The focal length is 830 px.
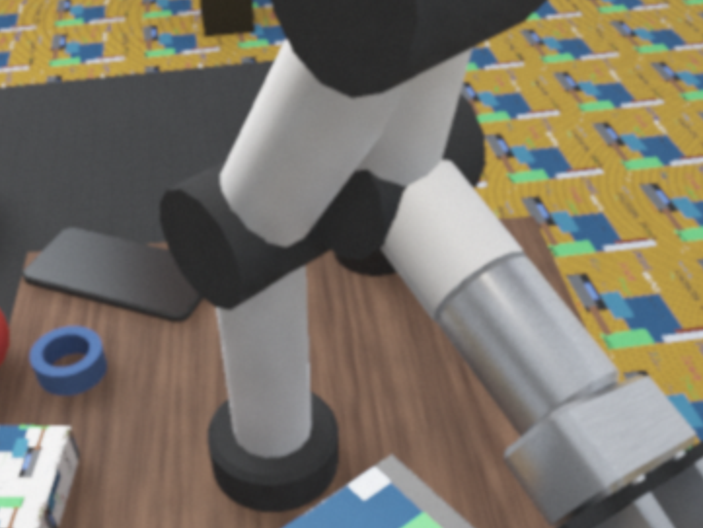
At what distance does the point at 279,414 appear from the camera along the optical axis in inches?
17.05

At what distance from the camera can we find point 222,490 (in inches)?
18.49

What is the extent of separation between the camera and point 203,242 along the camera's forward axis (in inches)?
14.07

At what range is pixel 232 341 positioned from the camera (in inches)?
15.95

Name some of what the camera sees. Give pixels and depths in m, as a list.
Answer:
- phone [113, 275]: 0.621 m

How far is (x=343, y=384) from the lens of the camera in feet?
1.794

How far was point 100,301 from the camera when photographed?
60.4cm

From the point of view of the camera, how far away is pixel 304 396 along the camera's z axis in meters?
0.442

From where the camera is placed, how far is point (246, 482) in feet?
1.465
